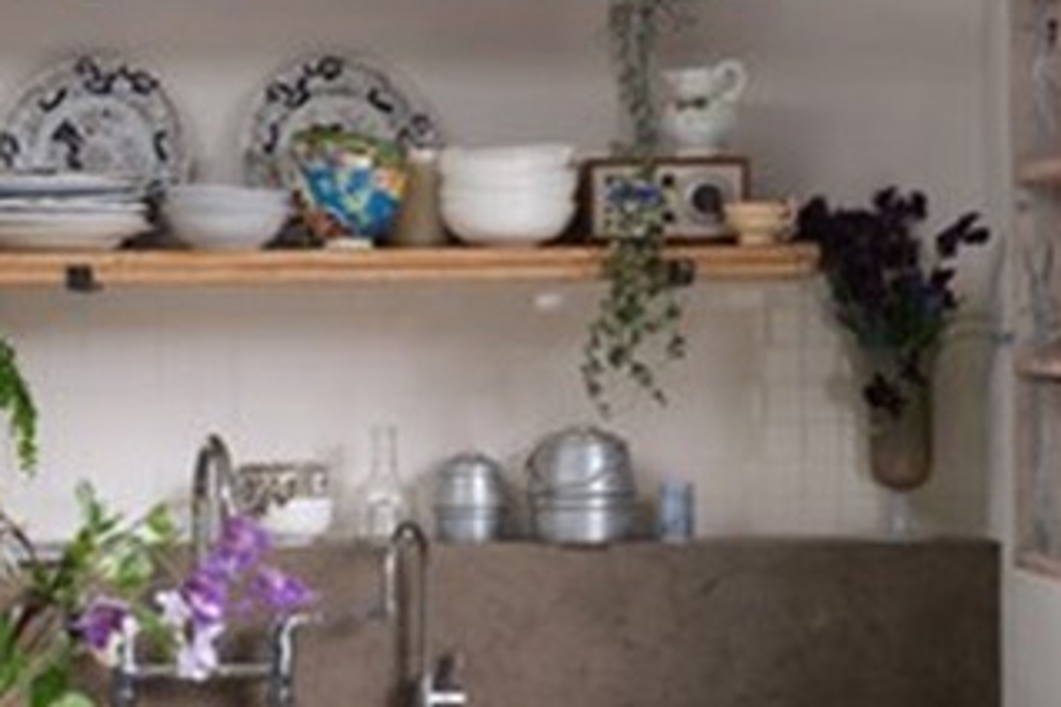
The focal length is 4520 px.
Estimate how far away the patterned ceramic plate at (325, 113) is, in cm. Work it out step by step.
Edge pixels: (242, 160), (431, 116)
Actual size ≈ 26.9 cm
Apparent size = sqrt((431 - 242)^2 + (160 - 116)^2) = 194 px
Distance = focal length * actual size / apparent size = 4520 * 26.9 / 194 = 626.7 cm
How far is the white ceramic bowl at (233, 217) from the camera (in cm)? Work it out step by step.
Edge pixels: (160, 216), (290, 221)
Actual size ≈ 17.4 cm
Apparent size = sqrt((290 - 160)^2 + (221 - 216)^2) = 130 px
Distance = focal length * actual size / apparent size = 4520 * 17.4 / 130 = 605.0 cm
